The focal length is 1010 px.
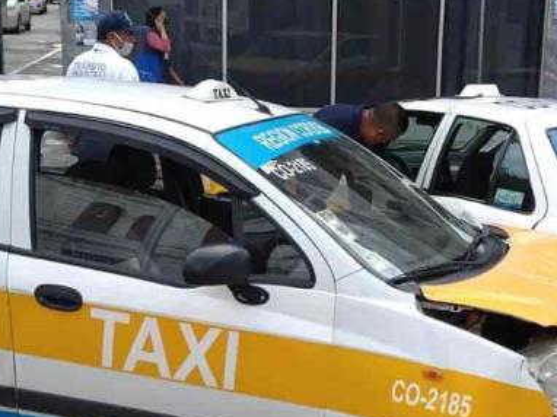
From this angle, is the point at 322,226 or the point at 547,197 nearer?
the point at 322,226

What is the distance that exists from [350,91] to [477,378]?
36.1 ft

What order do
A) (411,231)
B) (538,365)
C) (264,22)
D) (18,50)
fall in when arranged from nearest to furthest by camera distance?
1. (538,365)
2. (411,231)
3. (264,22)
4. (18,50)

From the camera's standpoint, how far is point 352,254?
3.33 metres

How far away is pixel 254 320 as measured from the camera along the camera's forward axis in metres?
3.29

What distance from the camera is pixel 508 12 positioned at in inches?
540

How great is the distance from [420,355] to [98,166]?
142 centimetres

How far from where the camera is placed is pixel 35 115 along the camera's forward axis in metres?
3.74

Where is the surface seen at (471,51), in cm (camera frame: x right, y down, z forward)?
(265, -216, 1380)

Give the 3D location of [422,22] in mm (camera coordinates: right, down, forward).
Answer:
(1942, -2512, 13657)

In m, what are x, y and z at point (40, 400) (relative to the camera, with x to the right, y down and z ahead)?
(-0.83, 0.67, 3.61)

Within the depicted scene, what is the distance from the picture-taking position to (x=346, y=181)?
151 inches

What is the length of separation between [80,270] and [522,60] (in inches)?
446

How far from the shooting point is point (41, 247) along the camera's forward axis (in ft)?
11.9

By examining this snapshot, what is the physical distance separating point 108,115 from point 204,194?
1.66ft

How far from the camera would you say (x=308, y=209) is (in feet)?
11.3

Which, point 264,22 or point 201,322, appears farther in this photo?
point 264,22

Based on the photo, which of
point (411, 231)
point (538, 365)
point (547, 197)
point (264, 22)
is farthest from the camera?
point (264, 22)

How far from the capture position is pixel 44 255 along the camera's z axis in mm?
3594

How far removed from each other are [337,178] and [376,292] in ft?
2.31

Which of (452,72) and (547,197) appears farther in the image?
(452,72)

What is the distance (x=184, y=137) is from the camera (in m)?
3.55

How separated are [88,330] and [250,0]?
10498mm
